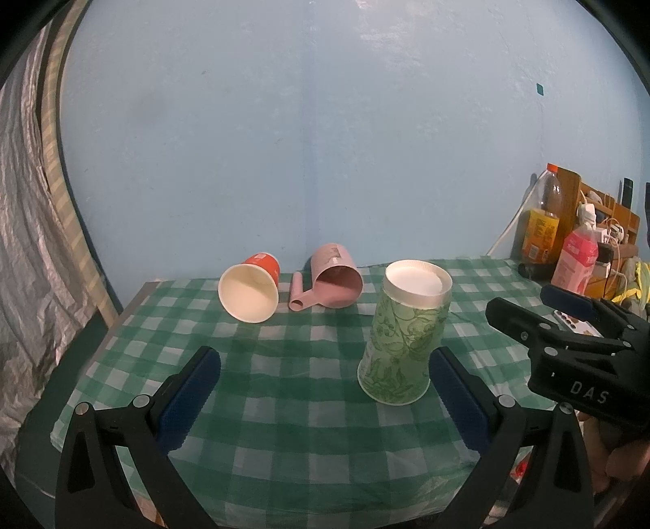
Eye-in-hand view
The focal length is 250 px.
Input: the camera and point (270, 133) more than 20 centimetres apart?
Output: Yes.
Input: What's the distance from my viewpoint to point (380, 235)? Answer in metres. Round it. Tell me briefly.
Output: Point (380, 235) sits 0.47 metres from the camera.
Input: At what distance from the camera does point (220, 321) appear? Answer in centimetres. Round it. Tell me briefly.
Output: The range from the camera to point (220, 321) is 35 centimetres.
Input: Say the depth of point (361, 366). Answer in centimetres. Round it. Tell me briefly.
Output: The z-distance from the camera to point (361, 366) is 26 centimetres.
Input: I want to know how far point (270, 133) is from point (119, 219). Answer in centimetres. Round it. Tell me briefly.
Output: As the crow flies, point (270, 133) to point (119, 219) is 36 centimetres.
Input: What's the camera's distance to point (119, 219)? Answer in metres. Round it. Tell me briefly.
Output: The estimated depth of point (119, 219) from the camera is 0.38 metres.
